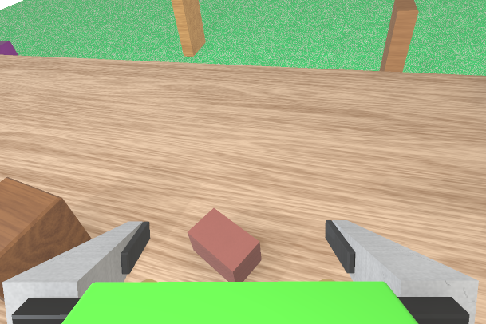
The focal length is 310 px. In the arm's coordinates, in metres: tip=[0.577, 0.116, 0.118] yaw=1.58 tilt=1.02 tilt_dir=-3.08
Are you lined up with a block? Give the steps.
Block: pixel (225, 246)
Spot straight below the gripper: (252, 317)
Error right in the picture ≈ -0.012 m
Error up in the picture ≈ 0.029 m
Picture right, in the arm's axes = (cos(yaw), sin(yaw)) = (cos(1.58), sin(1.58)) = (-0.009, 1.000)
Picture up, in the arm's axes = (-sin(yaw), cos(yaw)) = (-1.000, -0.009)
Move = error right × picture right + error up × picture up = -0.012 × (-0.009, 1.000) + 0.029 × (-1.000, -0.009) = (-0.029, -0.012) m
New position = tip + move = (0.577, 0.116) + (-0.029, -0.012) = (0.548, 0.104) m
Length of the move = √((-0.029)² + (-0.012)²) = 0.031 m
Lined up (within 0.02 m)? 0.031 ≥ 0.02, so no
